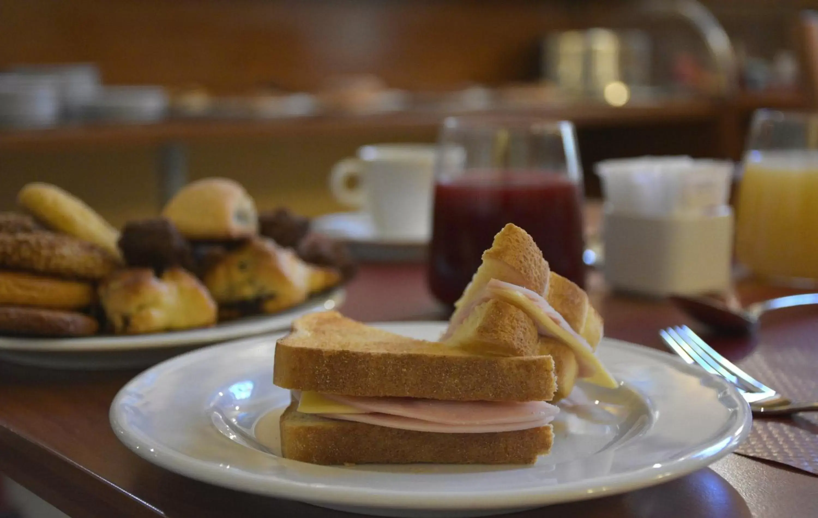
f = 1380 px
Q1. Of the glass of red juice near (504, 196) and the slice of yellow cheese near (560, 335), which is a longer way from the camera?
Options: the slice of yellow cheese | the glass of red juice
A1. the glass of red juice

Q2. Distance of the toasted bread slice near (401, 365) from the lens?
Options: 108.3 centimeters | 49.3 centimeters
A2. 49.3 centimeters

Q3. how far is the slice of yellow cheese near (560, 335) from the toasted bread slice near (401, 365) in real life
Options: 7.0 centimeters | 3.2 centimeters | 15.2 centimeters | 33.2 centimeters
A3. 7.0 centimeters

